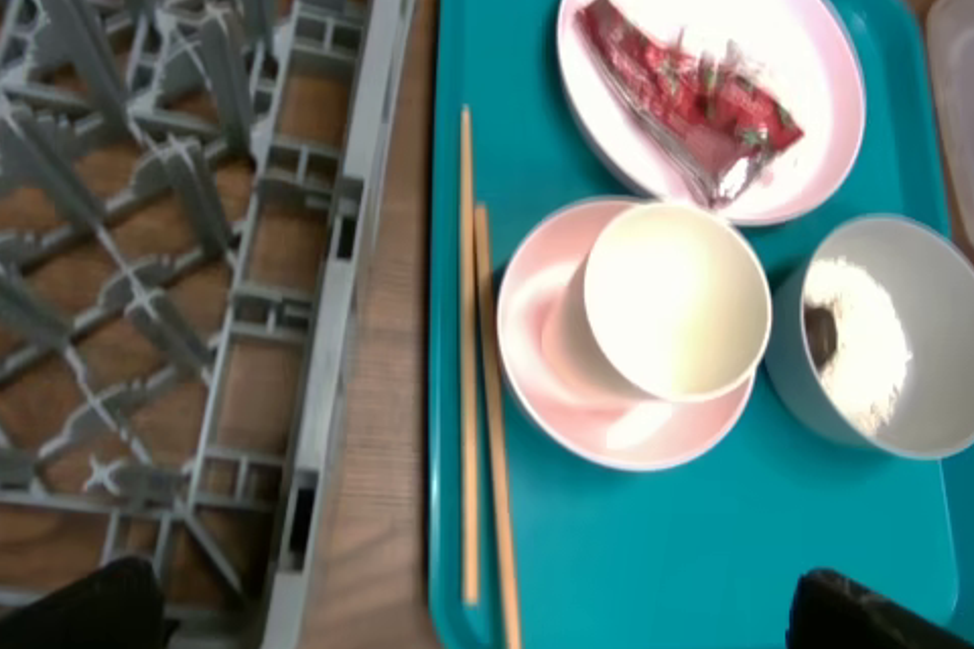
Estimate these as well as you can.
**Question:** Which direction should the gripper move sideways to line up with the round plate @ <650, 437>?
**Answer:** right

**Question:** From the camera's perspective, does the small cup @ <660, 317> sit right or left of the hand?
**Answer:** right

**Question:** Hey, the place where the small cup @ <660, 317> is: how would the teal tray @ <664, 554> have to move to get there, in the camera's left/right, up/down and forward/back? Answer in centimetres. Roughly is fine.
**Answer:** 2 to the left; 11 up; 7 back

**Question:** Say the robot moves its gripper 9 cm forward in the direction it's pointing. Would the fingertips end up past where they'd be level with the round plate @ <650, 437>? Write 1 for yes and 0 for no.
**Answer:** 0

